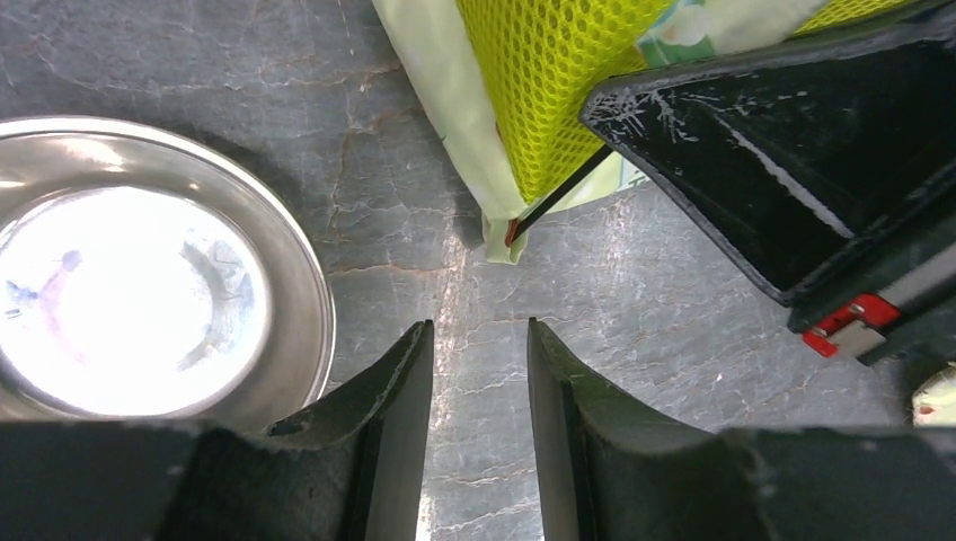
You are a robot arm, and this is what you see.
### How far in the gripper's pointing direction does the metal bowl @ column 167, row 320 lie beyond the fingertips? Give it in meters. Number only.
0.030

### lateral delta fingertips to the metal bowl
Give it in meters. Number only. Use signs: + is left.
+0.128

